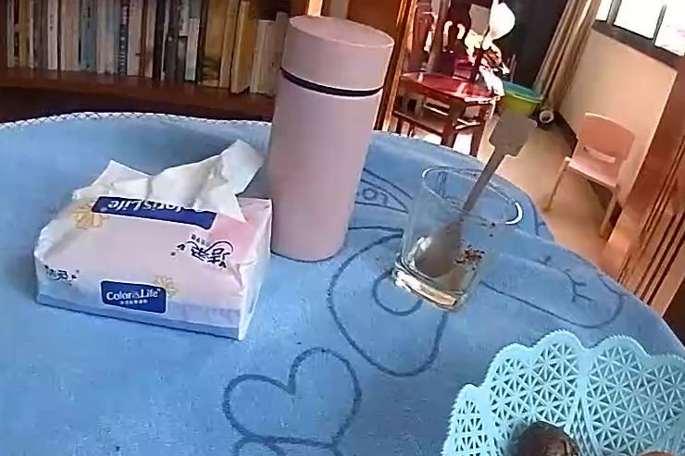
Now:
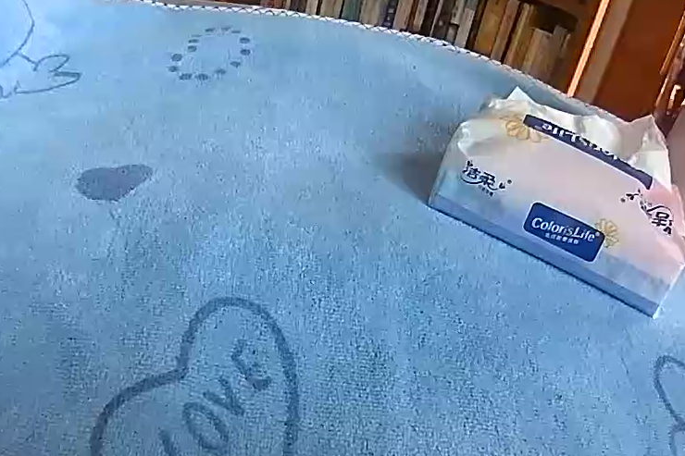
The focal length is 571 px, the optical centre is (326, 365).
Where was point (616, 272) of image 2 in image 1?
[188, 314]
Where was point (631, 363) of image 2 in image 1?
[199, 394]
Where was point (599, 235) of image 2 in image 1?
[160, 290]
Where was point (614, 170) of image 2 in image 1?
[171, 224]
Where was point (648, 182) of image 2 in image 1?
[209, 221]
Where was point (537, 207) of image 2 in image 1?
[104, 284]
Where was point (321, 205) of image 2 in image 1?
out of view
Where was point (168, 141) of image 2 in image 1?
out of view
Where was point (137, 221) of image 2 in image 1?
out of view
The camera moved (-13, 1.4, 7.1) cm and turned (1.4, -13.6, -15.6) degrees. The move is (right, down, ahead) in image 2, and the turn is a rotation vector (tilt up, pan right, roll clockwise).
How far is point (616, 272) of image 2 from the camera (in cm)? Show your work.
In image 1: (188, 314)
Lens distortion: too large to triangulate
Estimated depth ≈ 24.2 cm
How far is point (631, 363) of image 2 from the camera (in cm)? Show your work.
In image 1: (199, 394)
Lens distortion: too large to triangulate
Estimated depth ≈ 22.0 cm
